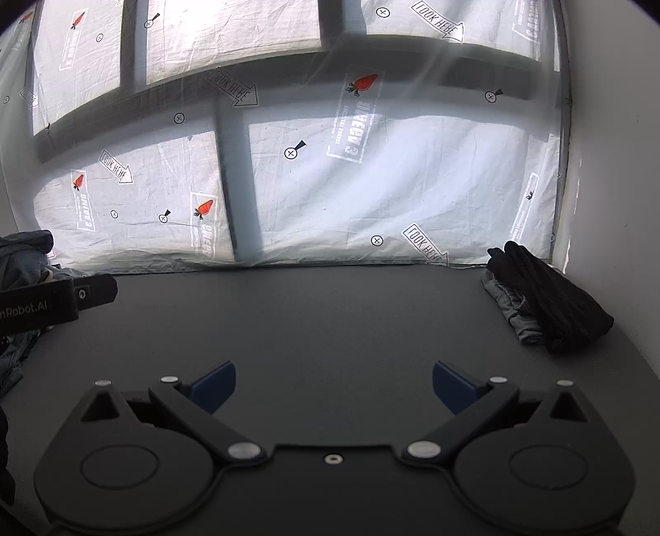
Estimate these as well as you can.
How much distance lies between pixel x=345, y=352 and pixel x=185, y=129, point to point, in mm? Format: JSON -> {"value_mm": 620}
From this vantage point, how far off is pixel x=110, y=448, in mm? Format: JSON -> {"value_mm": 46}
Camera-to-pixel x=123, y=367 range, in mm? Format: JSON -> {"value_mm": 450}
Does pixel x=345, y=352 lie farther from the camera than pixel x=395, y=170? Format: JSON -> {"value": false}
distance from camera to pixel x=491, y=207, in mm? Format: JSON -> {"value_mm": 675}
